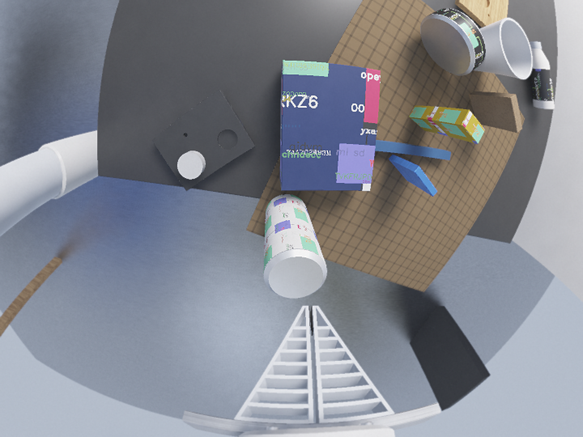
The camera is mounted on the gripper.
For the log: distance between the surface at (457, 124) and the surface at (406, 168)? 8.1 cm.
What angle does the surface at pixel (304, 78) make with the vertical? 90°.
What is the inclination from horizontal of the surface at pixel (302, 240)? 90°.
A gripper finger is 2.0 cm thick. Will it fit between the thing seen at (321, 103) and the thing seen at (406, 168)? Yes.
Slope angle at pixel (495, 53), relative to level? 82°.
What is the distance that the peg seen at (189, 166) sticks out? 1.3 cm.
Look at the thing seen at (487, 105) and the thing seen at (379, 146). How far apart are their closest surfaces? 8.1 cm.
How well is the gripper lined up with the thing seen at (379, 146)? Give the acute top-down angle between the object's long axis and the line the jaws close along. 2°.
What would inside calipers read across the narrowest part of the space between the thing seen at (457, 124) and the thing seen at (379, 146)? 2.2 cm.
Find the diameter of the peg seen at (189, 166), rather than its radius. 3.1 cm.
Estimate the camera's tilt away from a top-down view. 26°.
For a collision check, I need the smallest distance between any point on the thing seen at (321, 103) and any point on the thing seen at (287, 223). 1.7 cm.
